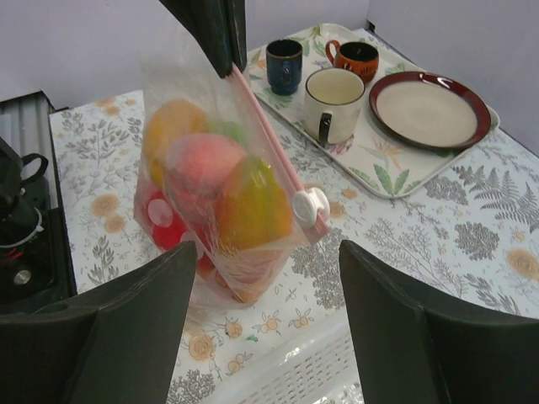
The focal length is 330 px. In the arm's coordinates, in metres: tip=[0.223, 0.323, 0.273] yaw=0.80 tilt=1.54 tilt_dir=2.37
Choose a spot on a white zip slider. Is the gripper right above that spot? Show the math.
White zip slider: pixel (310, 207)
Spot straight below the gripper: (270, 373)
Offset right in the picture ≈ 0.018 m
Offset up in the picture ≈ 0.006 m
Picture right, in the arm's axes = (cos(yaw), sin(yaw)) = (cos(0.80), sin(0.80)) = (0.697, 0.717)
Picture up, in the arm's axes = (-sin(yaw), cos(yaw)) = (-0.717, 0.697)
Move = offset right · picture right + offset up · picture up = 0.018 · (0.697, 0.717) + 0.006 · (-0.717, 0.697) = (0.008, 0.017) m
Target = tip + move = (0.223, 0.323) + (0.008, 0.017) = (0.231, 0.340) m
Length of the move = √(0.008² + 0.017²) = 0.019 m
Lined up (within 0.02 m)? 0.019 < 0.02, so yes
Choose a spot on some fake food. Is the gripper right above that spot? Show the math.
Fake food: pixel (221, 185)
Spot straight below the gripper: (270, 373)
Offset right in the picture ≈ -0.032 m
Offset up in the picture ≈ 0.067 m
Picture right, in the arm's axes = (cos(yaw), sin(yaw)) = (cos(0.80), sin(0.80)) = (0.697, 0.717)
Picture up, in the arm's axes = (-sin(yaw), cos(yaw)) = (-0.717, 0.697)
Move = offset right · picture right + offset up · picture up = -0.032 · (0.697, 0.717) + 0.067 · (-0.717, 0.697) = (-0.070, 0.024) m
Target = tip + move = (0.223, 0.323) + (-0.070, 0.024) = (0.153, 0.347) m
Length of the move = √((-0.070)² + 0.024²) = 0.074 m
Lined up (within 0.02 m)? 0.074 ≥ 0.02, so no
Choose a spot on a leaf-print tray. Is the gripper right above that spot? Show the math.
Leaf-print tray: pixel (370, 160)
Spot straight below the gripper: (270, 373)
Offset right in the picture ≈ 0.157 m
Offset up in the picture ≈ 0.303 m
Picture right, in the arm's axes = (cos(yaw), sin(yaw)) = (cos(0.80), sin(0.80)) = (0.697, 0.717)
Picture up, in the arm's axes = (-sin(yaw), cos(yaw)) = (-0.717, 0.697)
Move = offset right · picture right + offset up · picture up = 0.157 · (0.697, 0.717) + 0.303 · (-0.717, 0.697) = (-0.108, 0.324) m
Target = tip + move = (0.223, 0.323) + (-0.108, 0.324) = (0.115, 0.647) m
Length of the move = √((-0.108)² + 0.324²) = 0.342 m
Lined up (within 0.02 m)? 0.342 ≥ 0.02, so no
